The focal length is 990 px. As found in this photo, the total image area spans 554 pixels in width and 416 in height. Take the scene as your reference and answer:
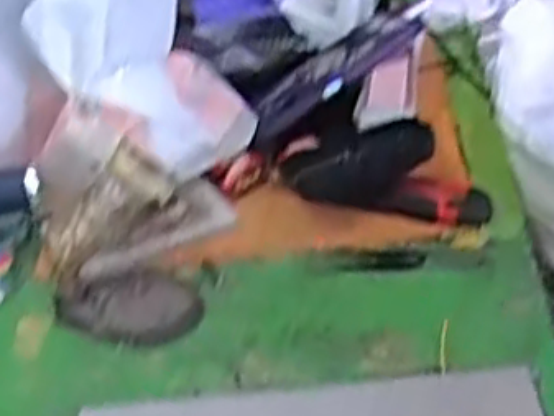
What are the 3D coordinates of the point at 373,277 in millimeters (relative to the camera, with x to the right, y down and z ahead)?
(65, 46, 664)

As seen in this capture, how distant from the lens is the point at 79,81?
762 millimetres

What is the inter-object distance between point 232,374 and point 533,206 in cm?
26.0

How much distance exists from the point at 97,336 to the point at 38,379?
48 millimetres

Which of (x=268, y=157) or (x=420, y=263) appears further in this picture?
(x=268, y=157)

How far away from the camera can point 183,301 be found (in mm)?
675

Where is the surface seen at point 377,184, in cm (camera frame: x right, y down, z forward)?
(7.4, -1.7, 72.9)

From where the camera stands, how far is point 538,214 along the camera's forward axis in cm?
70.9

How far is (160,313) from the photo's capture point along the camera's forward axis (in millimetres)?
667

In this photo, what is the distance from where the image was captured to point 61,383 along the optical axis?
2.006 feet

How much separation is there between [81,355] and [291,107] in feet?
0.979

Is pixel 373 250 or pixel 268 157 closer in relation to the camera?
pixel 373 250

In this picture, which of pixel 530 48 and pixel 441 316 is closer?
pixel 441 316

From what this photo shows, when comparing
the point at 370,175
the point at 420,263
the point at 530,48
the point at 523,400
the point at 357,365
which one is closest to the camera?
the point at 523,400

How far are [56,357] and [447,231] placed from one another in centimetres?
27.6

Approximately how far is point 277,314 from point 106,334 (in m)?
0.111

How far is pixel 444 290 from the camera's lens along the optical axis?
2.108ft

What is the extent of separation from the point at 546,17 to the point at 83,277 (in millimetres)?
490

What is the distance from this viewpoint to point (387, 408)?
53.3 centimetres

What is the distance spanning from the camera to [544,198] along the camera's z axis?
2.276ft

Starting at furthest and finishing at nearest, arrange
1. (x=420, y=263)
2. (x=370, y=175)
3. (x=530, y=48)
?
(x=530, y=48), (x=370, y=175), (x=420, y=263)

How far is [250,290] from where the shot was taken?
2.193 feet

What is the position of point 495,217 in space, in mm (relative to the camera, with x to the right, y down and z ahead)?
(154, 6, 692)
